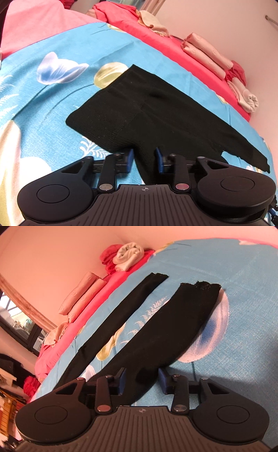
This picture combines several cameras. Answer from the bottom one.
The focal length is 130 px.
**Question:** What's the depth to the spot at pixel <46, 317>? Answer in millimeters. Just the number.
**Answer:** 1464

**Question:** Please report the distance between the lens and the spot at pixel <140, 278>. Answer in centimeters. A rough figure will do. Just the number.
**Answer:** 43

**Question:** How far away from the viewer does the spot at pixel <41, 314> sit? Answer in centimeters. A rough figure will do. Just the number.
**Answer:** 142

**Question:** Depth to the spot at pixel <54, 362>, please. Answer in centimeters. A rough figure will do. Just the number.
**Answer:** 108

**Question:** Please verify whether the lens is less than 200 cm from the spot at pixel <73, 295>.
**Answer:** yes

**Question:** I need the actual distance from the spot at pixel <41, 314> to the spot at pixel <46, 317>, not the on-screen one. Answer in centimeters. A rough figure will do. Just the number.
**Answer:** 9

